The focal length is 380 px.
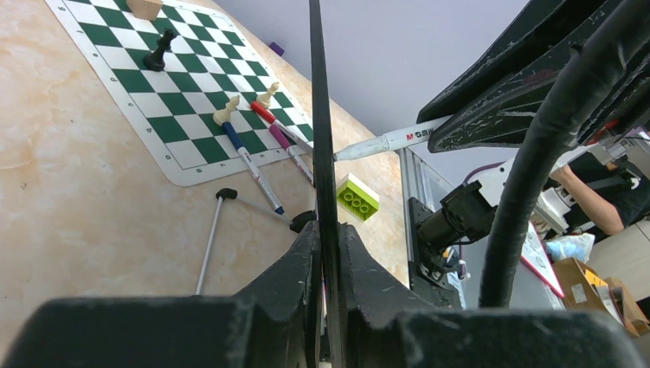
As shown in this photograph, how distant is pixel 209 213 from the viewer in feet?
1.278

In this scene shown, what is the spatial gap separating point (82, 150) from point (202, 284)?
164 millimetres

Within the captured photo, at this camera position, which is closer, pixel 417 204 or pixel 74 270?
pixel 74 270

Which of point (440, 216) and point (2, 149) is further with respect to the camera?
point (440, 216)

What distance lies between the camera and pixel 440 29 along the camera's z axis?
0.762 m

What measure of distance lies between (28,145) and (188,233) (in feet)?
0.487

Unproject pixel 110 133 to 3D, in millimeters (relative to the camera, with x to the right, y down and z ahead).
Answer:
(-213, -50, 371)

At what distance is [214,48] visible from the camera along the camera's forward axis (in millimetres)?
610

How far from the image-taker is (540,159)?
0.084 m

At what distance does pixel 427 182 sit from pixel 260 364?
33.95 inches

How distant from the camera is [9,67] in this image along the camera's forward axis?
1.126 ft

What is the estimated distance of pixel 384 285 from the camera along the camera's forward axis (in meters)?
0.086

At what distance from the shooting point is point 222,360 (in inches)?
1.23

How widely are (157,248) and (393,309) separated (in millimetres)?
305

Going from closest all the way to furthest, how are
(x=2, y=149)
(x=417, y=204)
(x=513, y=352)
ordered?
(x=513, y=352) → (x=2, y=149) → (x=417, y=204)

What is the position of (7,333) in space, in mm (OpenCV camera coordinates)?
(-194, 91, 228)

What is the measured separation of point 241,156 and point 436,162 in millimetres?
608

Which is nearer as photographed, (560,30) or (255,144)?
(560,30)

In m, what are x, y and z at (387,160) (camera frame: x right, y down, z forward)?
(0.134, -0.050, 0.803)

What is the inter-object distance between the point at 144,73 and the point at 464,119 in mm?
412

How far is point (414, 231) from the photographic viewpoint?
0.656m

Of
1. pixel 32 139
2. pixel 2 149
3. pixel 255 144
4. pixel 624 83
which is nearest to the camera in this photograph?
pixel 624 83

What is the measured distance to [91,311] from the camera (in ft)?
0.112
